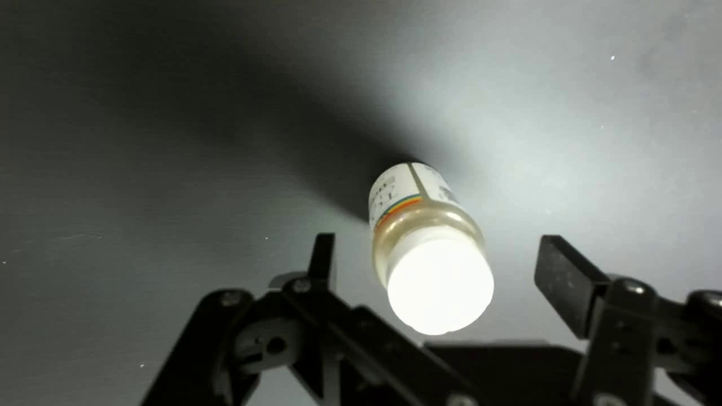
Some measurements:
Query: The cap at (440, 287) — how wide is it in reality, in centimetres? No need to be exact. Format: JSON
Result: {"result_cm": 4}
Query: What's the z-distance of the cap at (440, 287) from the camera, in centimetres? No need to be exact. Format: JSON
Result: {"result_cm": 16}
